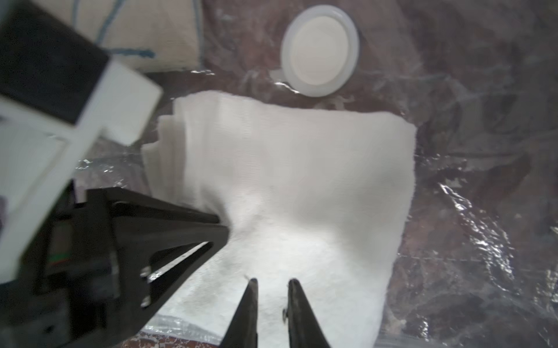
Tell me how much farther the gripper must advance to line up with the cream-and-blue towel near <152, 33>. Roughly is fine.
Something like 15 cm.
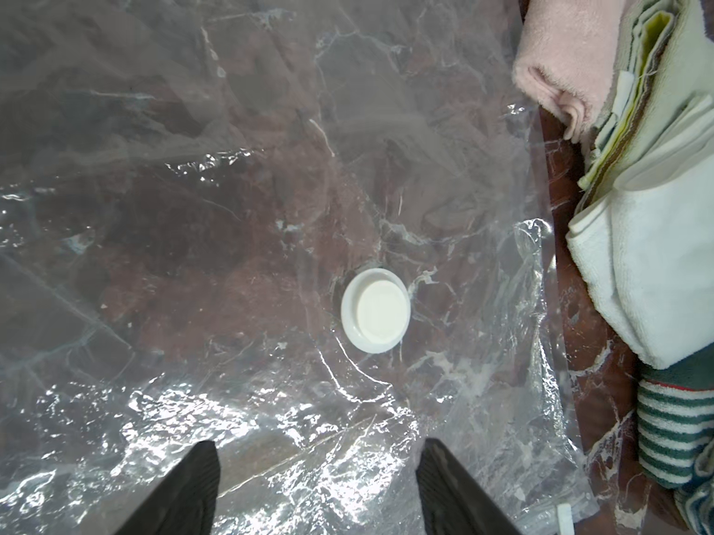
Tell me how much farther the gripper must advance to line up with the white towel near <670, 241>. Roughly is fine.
Something like 20 cm.
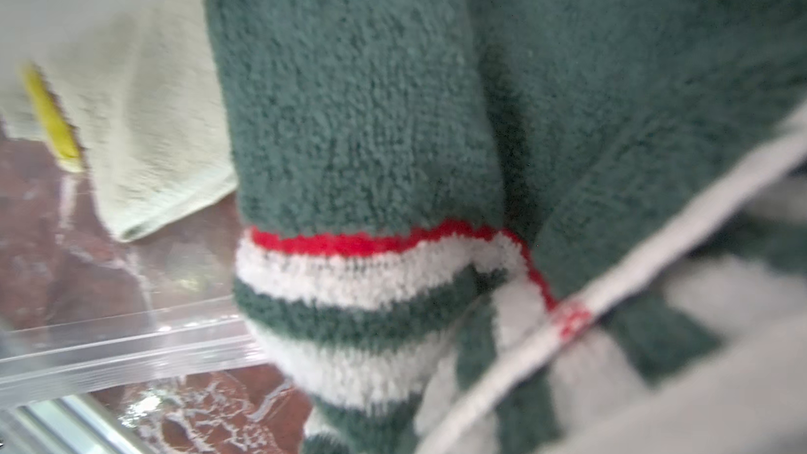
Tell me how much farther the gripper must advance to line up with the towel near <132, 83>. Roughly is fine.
Something like 8 cm.
